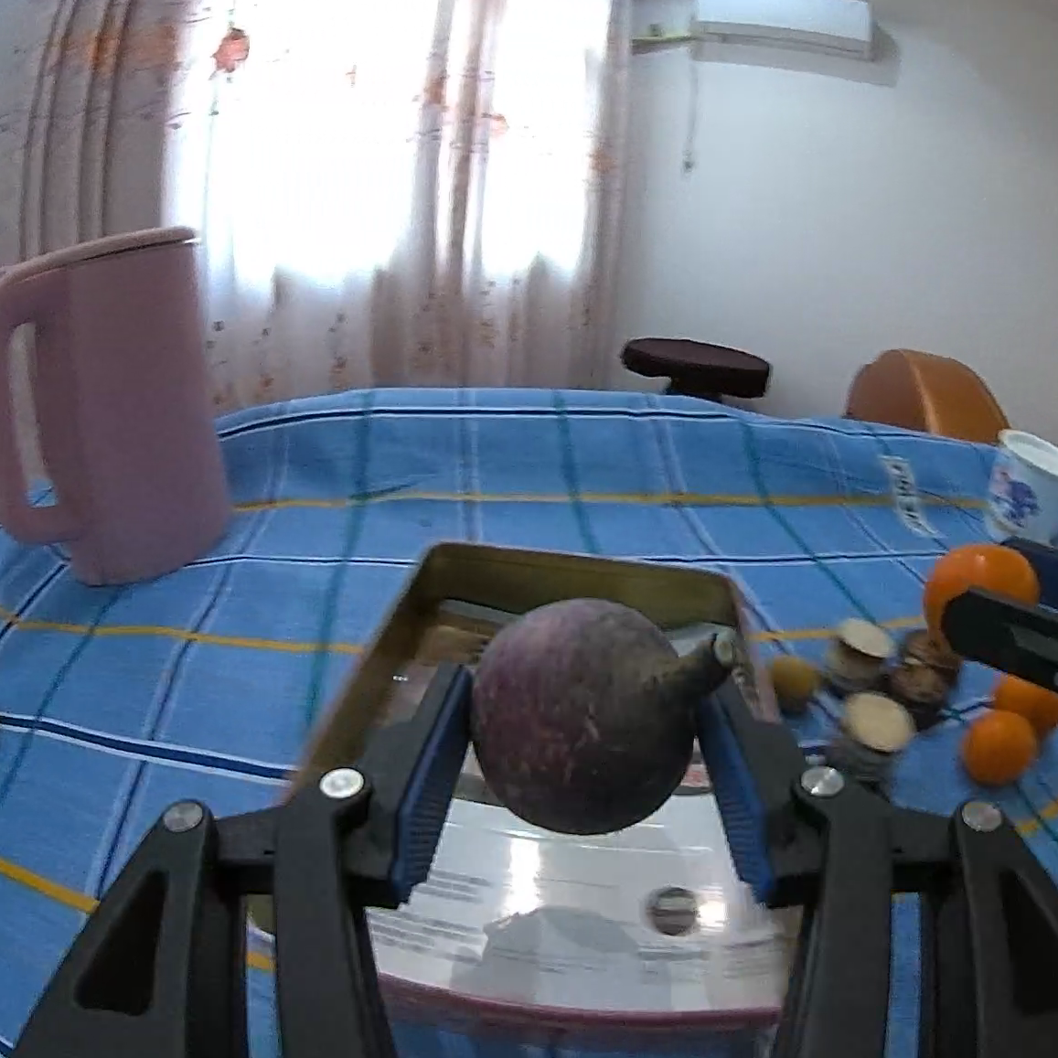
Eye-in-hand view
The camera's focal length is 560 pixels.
Question: Using clock directions with 12 straight ahead, is the blue checked cloth seen at x=133, y=699 nearer 9 o'clock or 3 o'clock for someone behind the camera facing the same way?
[A] 3 o'clock
[B] 9 o'clock
Answer: [B]

Question: Which way should the blue checked cloth seen at x=133, y=699 be pushed to move it toward the nearest side edge of the photo, left or right?
[A] left
[B] right
Answer: [A]

